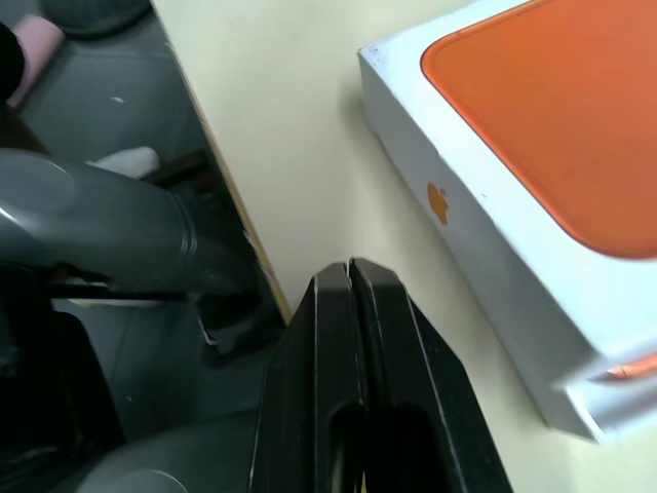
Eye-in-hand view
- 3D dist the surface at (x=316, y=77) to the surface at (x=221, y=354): 68 cm
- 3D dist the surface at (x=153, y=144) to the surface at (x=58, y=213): 67 cm
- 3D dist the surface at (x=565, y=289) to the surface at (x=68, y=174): 34 cm
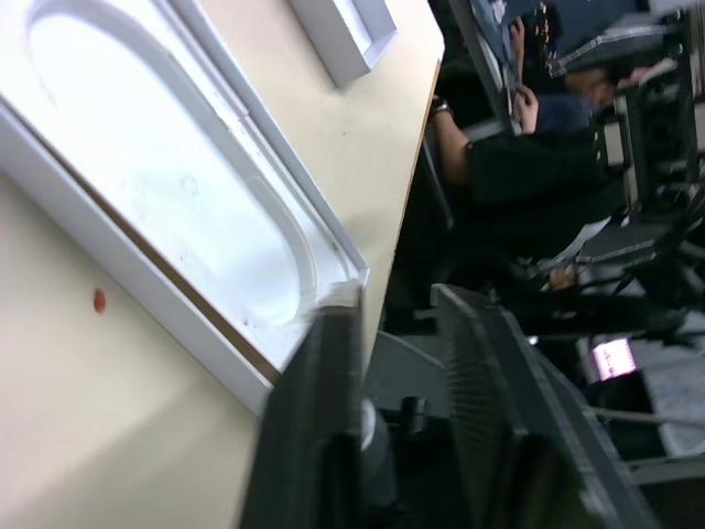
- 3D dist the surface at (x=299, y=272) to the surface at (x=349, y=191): 7 cm
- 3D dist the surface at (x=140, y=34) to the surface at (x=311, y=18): 12 cm
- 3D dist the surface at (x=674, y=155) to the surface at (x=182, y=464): 24 cm
